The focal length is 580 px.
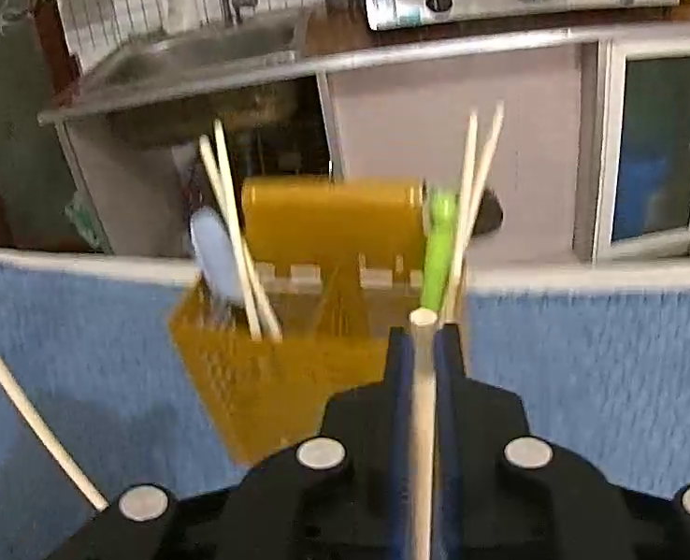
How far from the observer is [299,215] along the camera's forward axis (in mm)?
321

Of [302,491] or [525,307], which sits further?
[525,307]

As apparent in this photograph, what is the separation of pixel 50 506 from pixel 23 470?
0.151 ft

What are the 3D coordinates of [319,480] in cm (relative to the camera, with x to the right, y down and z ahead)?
(-0.4, 2.9, 7.9)

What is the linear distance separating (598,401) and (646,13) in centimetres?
106.8

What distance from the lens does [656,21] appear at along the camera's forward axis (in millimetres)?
1010

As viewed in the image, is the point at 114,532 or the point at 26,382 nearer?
the point at 114,532

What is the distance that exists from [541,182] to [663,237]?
0.390 meters

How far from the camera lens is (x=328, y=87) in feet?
3.627

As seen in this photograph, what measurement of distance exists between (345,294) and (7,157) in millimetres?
1950

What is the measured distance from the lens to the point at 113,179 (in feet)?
4.305

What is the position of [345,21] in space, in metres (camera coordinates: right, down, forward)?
(-0.009, -0.606, 1.261)

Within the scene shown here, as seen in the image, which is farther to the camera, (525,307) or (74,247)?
(74,247)

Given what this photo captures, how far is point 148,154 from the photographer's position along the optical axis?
5.088 ft

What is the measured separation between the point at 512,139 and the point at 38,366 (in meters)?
1.078

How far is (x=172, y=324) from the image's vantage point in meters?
0.297

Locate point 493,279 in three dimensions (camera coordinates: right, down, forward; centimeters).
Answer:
(12.5, 0.0, 48.0)

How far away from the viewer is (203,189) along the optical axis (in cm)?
173.0

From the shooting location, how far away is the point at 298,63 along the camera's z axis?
1.044 metres

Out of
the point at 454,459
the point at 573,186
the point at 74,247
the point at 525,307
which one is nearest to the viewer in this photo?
the point at 454,459

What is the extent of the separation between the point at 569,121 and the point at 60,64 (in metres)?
1.509

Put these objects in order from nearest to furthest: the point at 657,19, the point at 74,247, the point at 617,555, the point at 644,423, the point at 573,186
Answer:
the point at 617,555, the point at 644,423, the point at 657,19, the point at 573,186, the point at 74,247

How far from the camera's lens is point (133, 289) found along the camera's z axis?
1.774ft
